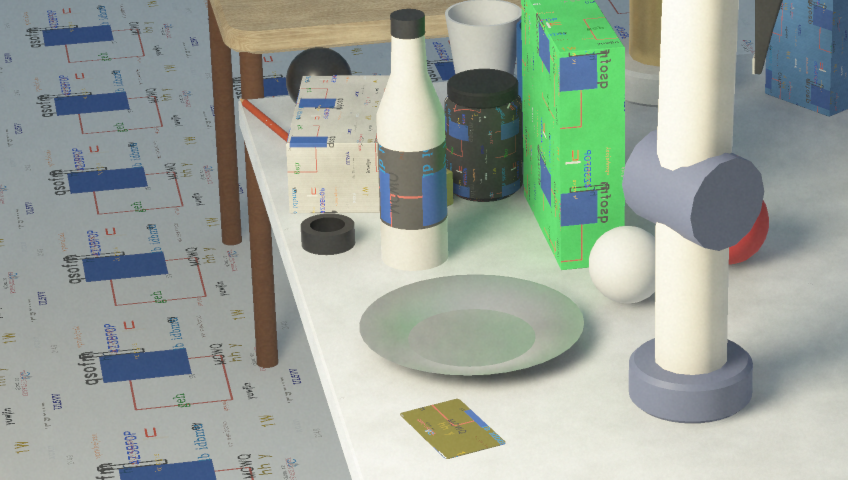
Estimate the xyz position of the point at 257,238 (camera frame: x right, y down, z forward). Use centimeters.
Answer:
(-20.9, -0.2, 375.0)

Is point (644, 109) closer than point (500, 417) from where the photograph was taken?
No

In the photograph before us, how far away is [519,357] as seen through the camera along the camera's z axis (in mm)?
2484

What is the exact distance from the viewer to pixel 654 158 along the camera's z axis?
7.658ft

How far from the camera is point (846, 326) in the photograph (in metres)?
2.532

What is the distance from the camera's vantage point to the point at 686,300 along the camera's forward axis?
2358 mm

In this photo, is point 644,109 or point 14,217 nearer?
point 644,109

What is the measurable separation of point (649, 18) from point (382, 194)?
45.7 cm

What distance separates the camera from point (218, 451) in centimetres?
363.0

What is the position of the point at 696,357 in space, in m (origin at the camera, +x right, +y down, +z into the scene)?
(0.217, 0.093, 2.378)

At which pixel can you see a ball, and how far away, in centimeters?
[624,264], 254.3 centimeters

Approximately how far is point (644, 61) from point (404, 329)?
57.3 cm

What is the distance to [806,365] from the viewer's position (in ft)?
8.101

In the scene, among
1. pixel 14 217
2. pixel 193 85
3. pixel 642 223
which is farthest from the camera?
pixel 193 85

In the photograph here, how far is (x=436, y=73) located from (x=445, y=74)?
0.015m

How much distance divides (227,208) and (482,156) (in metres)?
1.423

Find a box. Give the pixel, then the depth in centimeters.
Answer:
(335, 145), 274.0 centimeters

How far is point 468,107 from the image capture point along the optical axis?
2.745 metres

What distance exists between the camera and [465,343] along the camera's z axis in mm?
2513
